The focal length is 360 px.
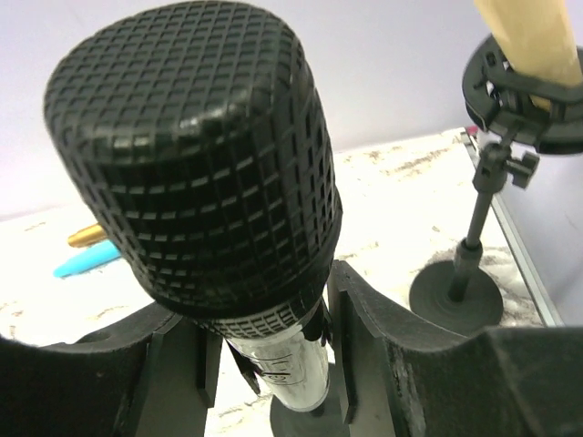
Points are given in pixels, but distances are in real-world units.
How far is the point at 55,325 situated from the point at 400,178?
624mm

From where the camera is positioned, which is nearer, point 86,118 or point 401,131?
point 86,118

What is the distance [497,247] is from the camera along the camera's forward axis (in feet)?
1.592

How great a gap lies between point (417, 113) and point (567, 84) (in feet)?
1.306

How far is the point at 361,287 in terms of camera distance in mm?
107

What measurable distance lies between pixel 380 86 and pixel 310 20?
0.152m

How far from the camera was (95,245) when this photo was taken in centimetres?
67.0

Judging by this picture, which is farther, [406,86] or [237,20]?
[406,86]

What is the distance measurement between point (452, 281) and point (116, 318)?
1.652 ft

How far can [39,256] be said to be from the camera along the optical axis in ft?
2.270

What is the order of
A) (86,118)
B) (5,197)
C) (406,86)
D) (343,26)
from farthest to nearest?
(5,197)
(406,86)
(343,26)
(86,118)

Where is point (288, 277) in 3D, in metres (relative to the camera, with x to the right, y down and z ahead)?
(-0.001, 0.012, 0.073)

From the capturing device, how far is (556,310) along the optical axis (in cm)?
43.8

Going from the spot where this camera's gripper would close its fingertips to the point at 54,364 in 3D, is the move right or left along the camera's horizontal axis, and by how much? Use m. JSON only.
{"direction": "left", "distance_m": 0.024}

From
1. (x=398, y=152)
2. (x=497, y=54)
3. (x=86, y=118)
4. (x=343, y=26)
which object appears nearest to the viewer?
(x=86, y=118)

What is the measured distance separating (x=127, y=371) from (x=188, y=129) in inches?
1.68

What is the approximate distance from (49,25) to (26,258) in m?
0.460

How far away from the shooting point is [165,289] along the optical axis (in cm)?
6.8

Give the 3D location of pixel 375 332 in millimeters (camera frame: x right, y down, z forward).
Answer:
(17, 23, 74)

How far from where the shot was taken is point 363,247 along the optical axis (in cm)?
53.5

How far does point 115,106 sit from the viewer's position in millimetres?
49

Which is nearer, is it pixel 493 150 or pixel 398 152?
pixel 493 150

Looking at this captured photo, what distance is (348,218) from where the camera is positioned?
569 millimetres

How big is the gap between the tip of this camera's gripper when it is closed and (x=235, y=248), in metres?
0.090

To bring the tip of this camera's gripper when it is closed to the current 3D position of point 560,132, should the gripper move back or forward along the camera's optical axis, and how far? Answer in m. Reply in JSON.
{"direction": "forward", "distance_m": 0.070}

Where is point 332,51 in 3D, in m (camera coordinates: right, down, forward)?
(0.055, -0.237, 0.498)

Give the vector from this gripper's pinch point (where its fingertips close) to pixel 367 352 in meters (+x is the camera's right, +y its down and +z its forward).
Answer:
(0.022, 0.010, -0.070)
